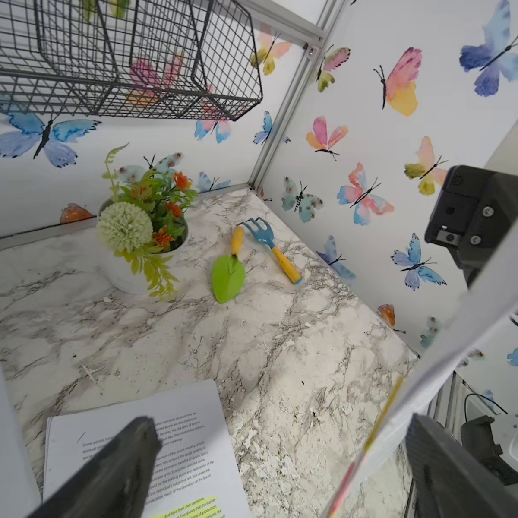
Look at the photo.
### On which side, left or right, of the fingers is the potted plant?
Left.

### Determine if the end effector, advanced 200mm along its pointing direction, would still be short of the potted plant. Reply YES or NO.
YES.

